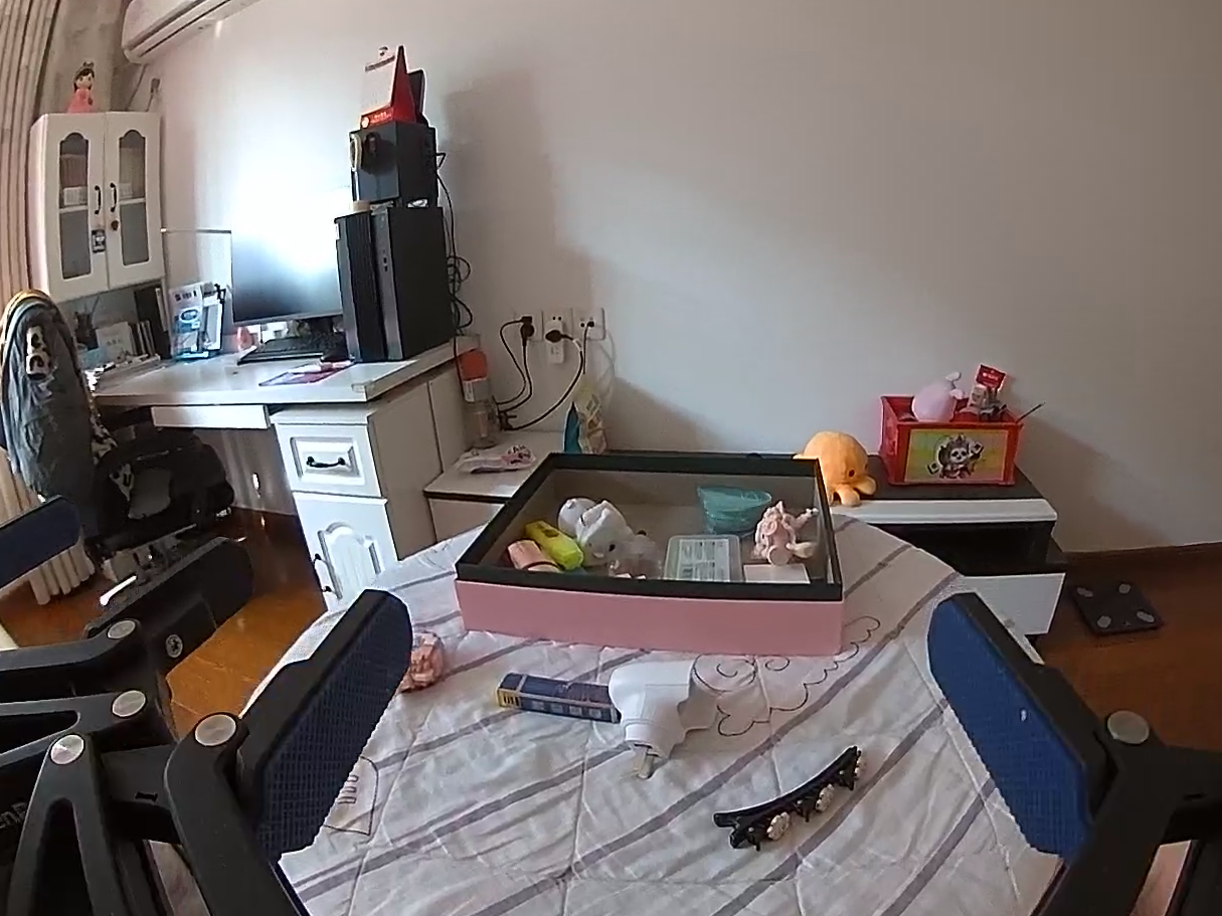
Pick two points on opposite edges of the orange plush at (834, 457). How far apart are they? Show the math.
Physical size ~ 18.0 cm
Opposite edges: (816, 435), (866, 495)
Apparent size = sqrt((866 - 816)**2 + (495 - 435)**2) = 78 px
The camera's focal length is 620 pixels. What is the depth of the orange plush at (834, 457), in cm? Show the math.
Distance = focal length * physical size / apparent size = 620 * 18.0 / 78 = 143.1 cm
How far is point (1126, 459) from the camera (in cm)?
149.5
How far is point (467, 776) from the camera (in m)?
0.30
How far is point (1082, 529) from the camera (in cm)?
157.7
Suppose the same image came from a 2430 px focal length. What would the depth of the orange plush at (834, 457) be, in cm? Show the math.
Distance = focal length * physical size / apparent size = 2430 * 18.0 / 78 = 560.8 cm
